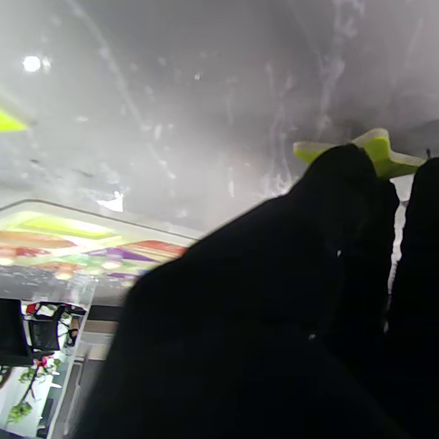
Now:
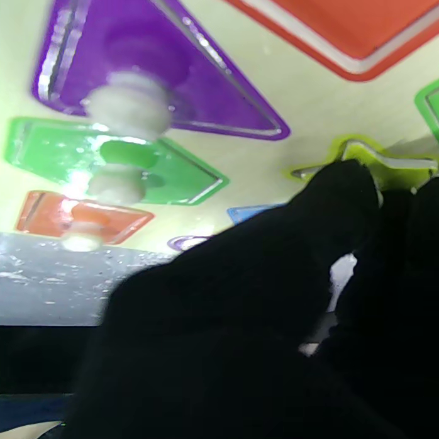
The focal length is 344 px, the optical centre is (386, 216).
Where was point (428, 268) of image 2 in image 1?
moved
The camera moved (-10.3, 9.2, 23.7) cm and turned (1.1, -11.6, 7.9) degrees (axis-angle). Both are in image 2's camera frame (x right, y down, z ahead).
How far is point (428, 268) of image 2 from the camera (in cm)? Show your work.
In image 1: it moved, so can't triangulate
Estimated depth ≈ 10.1 cm
